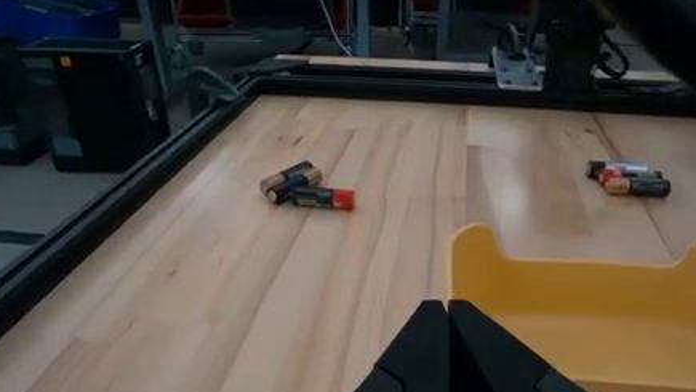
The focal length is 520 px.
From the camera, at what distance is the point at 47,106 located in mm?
2400

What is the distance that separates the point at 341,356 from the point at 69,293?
0.577ft

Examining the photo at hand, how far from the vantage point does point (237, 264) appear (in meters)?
0.344

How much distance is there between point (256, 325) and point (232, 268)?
6.0 centimetres

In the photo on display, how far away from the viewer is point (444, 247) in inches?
13.82

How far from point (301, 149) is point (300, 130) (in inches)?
1.90

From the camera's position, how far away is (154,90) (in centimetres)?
240.0

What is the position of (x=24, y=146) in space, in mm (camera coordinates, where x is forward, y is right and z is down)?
(2524, -1475, -221)

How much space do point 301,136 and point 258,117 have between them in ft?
0.258

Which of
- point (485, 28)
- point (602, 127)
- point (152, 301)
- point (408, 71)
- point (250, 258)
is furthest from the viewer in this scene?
point (485, 28)

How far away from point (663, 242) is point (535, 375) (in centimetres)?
34.1

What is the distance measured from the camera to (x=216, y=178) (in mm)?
455

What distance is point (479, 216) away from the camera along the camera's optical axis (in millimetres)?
384

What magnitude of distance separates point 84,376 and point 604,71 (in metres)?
0.605

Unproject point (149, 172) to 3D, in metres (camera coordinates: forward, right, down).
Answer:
(0.440, -0.161, -0.019)

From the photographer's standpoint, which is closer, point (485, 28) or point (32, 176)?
point (32, 176)

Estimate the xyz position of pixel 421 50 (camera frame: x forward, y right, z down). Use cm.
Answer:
(343.3, 48.8, -94.6)

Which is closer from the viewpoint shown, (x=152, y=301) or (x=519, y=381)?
(x=519, y=381)

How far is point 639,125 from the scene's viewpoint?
1.762ft

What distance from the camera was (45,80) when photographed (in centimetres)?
232.9

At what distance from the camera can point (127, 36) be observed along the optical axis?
332.7cm

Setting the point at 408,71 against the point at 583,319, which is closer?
the point at 583,319

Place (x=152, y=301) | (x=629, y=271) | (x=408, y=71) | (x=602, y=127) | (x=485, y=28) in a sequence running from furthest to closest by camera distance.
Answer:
1. (x=485, y=28)
2. (x=408, y=71)
3. (x=602, y=127)
4. (x=152, y=301)
5. (x=629, y=271)
